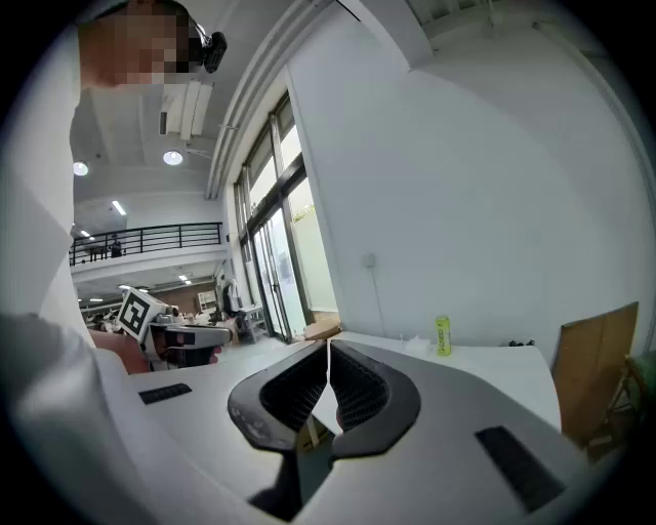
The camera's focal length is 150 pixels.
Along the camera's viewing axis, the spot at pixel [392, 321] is 0.931 m out.
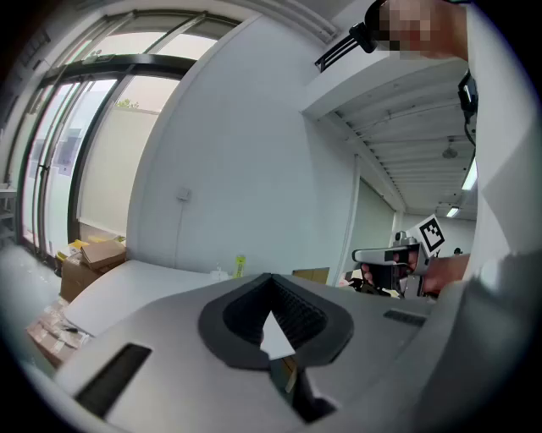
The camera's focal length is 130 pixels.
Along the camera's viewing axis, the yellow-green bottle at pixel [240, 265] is 0.741 m out.
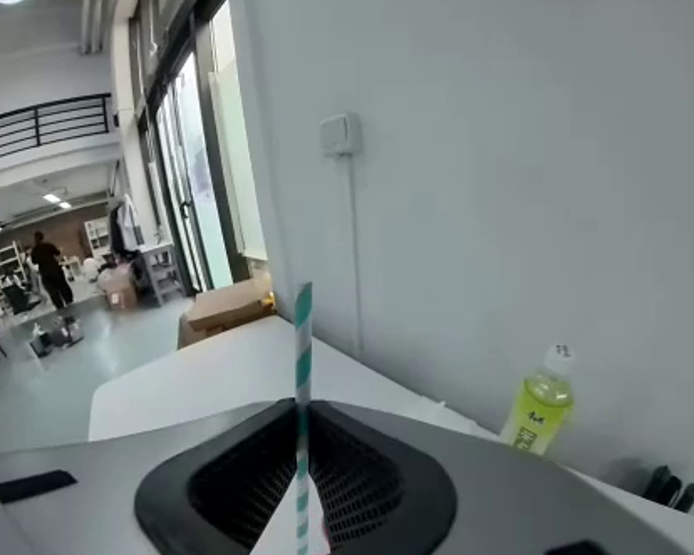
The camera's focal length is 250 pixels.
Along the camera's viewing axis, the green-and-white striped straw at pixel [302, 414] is 0.099 m out.
